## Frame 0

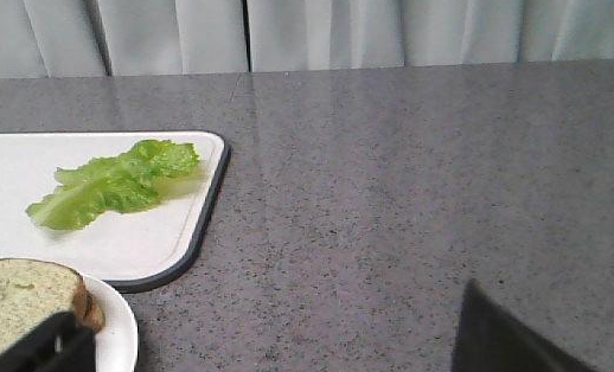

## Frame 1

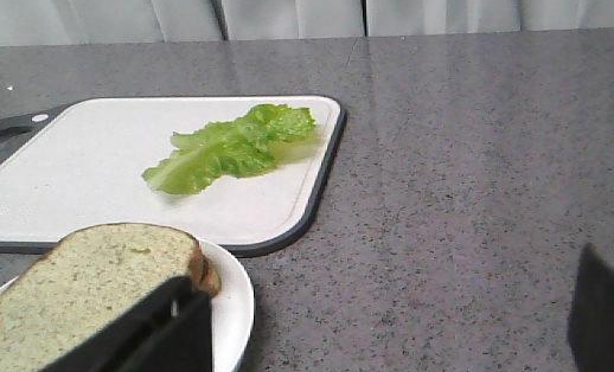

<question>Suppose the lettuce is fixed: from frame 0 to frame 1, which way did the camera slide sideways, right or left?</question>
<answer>Left</answer>
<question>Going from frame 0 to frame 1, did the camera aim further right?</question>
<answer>No</answer>
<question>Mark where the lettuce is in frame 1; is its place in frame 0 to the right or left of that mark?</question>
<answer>Left</answer>
